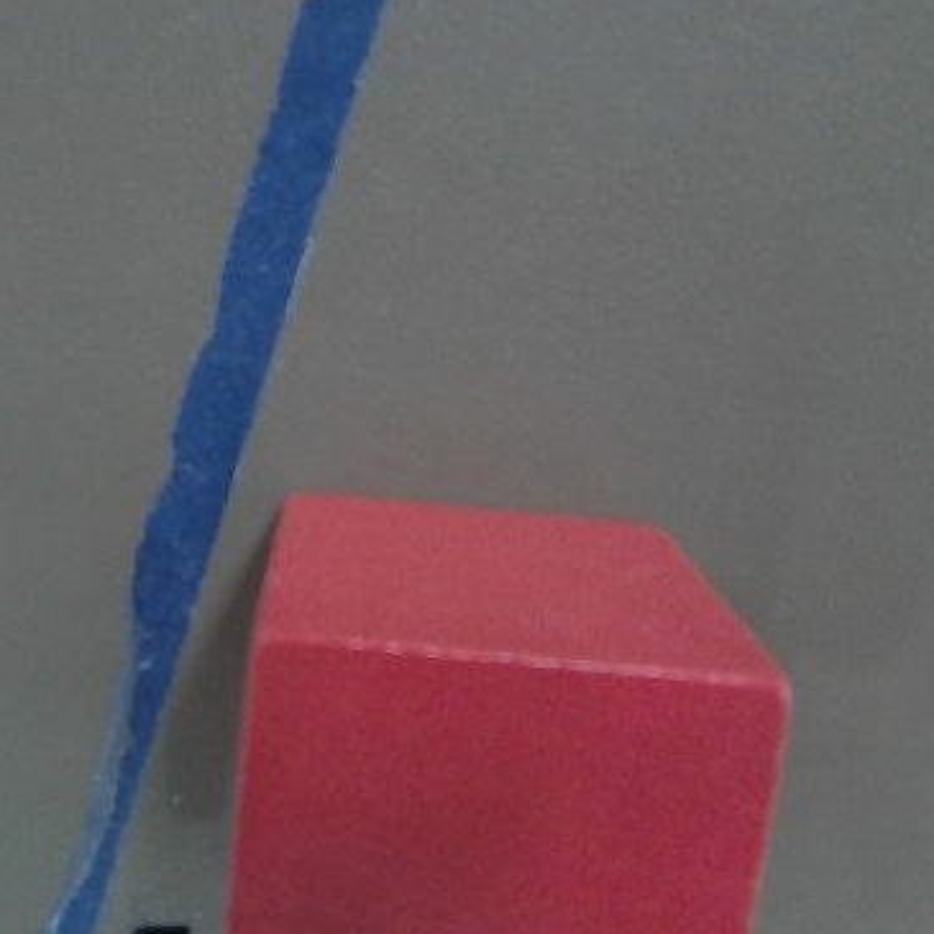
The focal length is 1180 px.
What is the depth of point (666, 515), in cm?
16.3
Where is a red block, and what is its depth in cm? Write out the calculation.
Pixel: (515, 725)
Endpoints: (248, 723), (778, 764)
Apparent size = √((778 − 248)² + (764 − 723)²) = 532 px
Physical size ≈ 5.2 cm
Depth = focal length × physical size ÷ apparent size = 1180 × 5.2 ÷ 532 = 11.5 cm
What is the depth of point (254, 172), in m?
0.157
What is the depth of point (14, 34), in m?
0.155
